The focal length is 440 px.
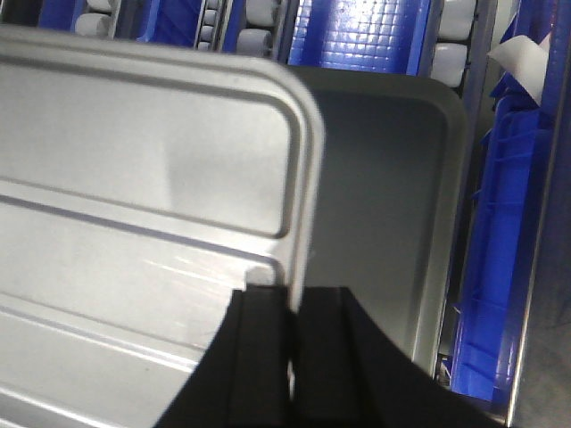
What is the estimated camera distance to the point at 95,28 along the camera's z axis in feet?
1.276

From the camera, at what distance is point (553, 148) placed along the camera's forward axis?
0.828 ft

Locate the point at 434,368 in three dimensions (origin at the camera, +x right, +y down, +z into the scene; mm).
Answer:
(93, 106, 277)

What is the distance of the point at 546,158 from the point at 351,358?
0.736 ft

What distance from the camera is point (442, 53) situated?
1.144 ft

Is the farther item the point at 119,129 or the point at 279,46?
the point at 279,46

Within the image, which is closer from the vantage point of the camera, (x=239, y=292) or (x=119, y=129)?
(x=239, y=292)

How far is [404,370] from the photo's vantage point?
3.02 inches

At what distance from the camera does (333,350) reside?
0.290 ft

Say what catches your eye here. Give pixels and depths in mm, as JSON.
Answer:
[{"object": "silver tray", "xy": [135, 178], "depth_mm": 139}]

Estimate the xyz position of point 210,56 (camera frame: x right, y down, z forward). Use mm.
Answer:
(-21, -40, 125)

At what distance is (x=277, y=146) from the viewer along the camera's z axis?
0.416ft

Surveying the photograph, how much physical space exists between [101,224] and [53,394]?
0.218 ft

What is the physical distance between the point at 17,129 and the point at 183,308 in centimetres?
8.2

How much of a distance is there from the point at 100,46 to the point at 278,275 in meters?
0.087

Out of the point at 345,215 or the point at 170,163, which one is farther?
the point at 345,215

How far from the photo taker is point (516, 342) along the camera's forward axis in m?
0.250

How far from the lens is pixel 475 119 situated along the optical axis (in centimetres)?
32.9
